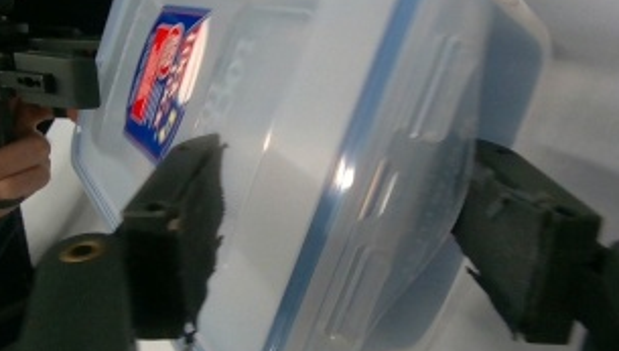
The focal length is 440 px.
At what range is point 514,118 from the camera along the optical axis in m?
0.134

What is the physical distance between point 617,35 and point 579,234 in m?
0.096

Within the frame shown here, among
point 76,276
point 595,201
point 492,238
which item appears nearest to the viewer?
point 76,276

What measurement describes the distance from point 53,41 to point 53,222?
190 mm

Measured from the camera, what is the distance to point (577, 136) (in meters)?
0.133

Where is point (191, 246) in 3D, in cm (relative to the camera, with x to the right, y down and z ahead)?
(-2.1, 1.2, 7.7)

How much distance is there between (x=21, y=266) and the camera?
0.366 m

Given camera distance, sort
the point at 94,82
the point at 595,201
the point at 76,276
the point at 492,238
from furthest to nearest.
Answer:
the point at 94,82
the point at 595,201
the point at 492,238
the point at 76,276

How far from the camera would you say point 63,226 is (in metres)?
0.358

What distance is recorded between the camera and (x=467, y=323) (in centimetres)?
13.5

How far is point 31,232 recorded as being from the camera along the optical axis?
40.2cm

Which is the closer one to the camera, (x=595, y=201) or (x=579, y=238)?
(x=579, y=238)

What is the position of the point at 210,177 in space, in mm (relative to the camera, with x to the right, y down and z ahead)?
(-21, 0, 92)

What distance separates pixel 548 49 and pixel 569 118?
0.95 inches

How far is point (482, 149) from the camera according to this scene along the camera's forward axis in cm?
9.7

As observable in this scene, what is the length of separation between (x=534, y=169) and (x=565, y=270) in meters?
0.022

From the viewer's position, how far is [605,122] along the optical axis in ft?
0.425

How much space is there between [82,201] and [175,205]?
0.323 m

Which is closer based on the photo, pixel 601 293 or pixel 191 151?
pixel 601 293

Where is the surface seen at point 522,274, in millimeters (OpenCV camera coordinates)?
(37, 17, 79)

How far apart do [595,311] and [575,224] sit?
0.045ft

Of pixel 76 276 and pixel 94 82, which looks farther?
pixel 94 82

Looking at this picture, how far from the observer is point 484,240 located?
0.090m
